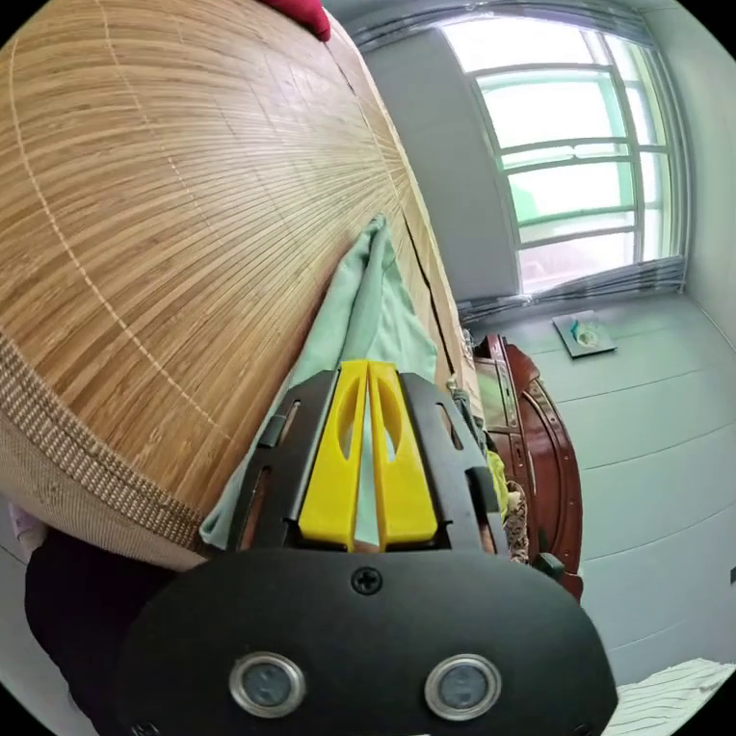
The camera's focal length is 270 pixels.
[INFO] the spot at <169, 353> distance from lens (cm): 10.1
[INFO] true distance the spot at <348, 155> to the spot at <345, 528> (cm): 51.9
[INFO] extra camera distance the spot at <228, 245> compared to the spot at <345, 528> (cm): 7.9
